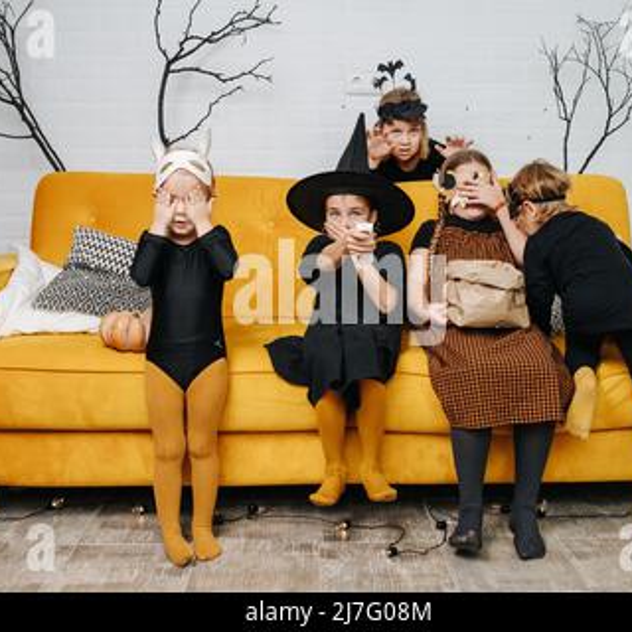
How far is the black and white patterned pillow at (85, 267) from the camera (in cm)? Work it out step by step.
Edges: (34, 301), (150, 301)
Real size ≈ 33.7 cm
Size in the image = 150 - 34 = 116 px
Focal length ≈ 890 px
Depth = focal length * real size / size in the image = 890 * 33.7 / 116 = 258.6 cm
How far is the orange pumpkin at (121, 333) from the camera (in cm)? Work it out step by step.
Edges: (98, 331), (149, 331)
Real size ≈ 12.9 cm
Size in the image = 149 - 98 = 51 px
Depth = focal length * real size / size in the image = 890 * 12.9 / 51 = 225.1 cm
